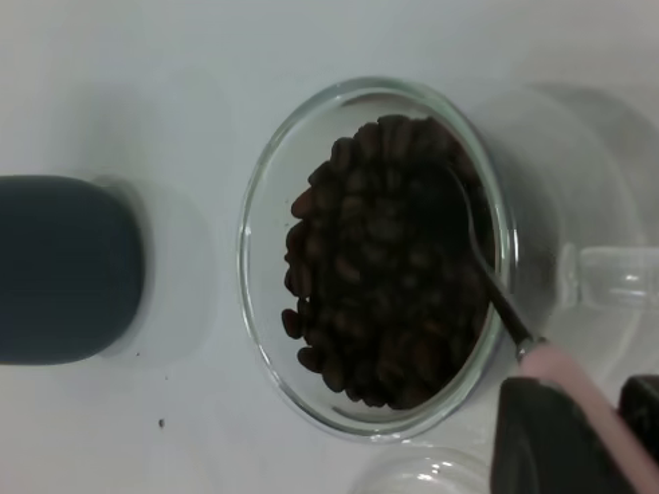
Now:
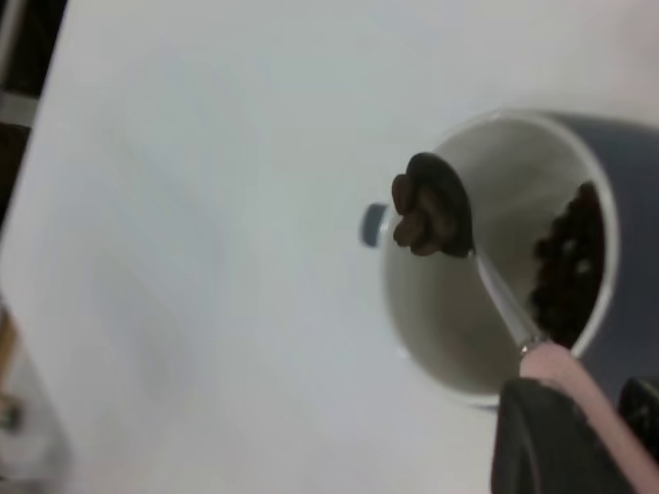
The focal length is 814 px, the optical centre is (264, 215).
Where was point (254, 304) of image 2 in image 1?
out of view
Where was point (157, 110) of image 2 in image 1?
out of view
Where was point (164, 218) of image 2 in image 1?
out of view
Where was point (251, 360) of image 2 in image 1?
out of view
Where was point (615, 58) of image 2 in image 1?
[70, 139]
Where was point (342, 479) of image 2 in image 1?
out of view
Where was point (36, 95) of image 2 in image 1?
out of view
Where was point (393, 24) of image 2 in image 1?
out of view
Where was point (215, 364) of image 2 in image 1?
out of view
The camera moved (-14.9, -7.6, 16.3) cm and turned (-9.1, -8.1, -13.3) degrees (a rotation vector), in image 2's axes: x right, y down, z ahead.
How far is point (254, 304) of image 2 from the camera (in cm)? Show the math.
Same point in image 1: out of view, so can't triangulate
Estimated depth ≈ 45.7 cm
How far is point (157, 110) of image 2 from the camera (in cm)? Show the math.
Same point in image 1: out of view, so can't triangulate
Estimated depth ≈ 59.0 cm
